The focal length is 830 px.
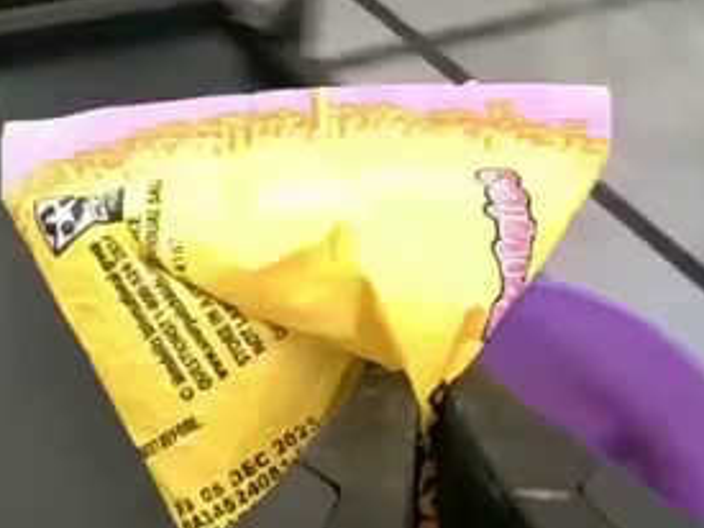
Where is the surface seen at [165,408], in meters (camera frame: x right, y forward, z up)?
(-0.025, 0.112, -0.020)

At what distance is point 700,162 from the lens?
2.19 m

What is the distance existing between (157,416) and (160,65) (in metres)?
0.51

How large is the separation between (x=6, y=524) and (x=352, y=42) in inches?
81.63

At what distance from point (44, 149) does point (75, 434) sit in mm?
276

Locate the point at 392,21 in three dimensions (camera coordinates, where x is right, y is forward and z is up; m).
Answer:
(0.115, 2.397, 0.695)

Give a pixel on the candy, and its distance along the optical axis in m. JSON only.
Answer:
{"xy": [288, 298], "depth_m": 0.107}

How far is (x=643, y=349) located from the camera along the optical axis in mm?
328

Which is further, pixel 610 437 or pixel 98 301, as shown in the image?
pixel 610 437

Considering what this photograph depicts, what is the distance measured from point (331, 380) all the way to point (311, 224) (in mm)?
21

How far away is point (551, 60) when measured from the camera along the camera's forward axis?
241.0cm

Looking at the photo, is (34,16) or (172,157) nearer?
(172,157)

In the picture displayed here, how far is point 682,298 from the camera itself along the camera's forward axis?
5.846ft

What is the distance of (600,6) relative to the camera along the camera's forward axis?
108.20 inches

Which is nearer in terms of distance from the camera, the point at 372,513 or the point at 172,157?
the point at 372,513

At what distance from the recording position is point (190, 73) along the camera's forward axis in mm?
583

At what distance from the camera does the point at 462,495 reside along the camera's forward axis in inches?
3.45

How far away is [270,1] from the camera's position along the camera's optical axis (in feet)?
2.00
